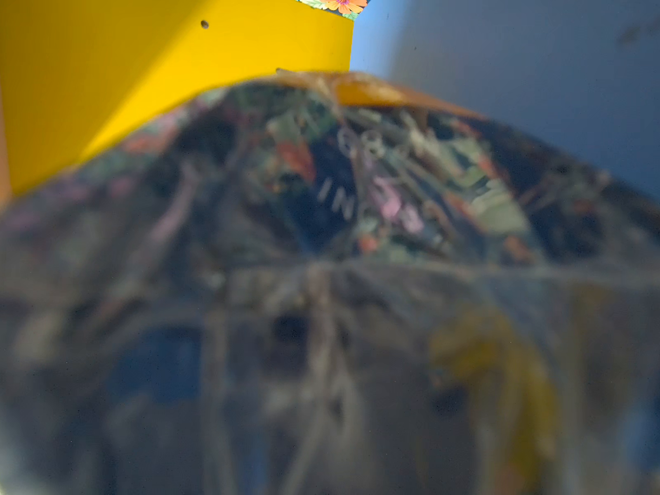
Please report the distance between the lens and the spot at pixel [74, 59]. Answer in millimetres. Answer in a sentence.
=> By my estimate, the spot at pixel [74, 59] is 193 mm from the camera.
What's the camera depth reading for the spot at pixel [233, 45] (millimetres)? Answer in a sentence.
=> From where the picture was taken, the spot at pixel [233, 45] is about 226 mm away.
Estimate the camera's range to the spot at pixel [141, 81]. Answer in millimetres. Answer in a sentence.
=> The camera sees the spot at pixel [141, 81] at a depth of 209 mm.
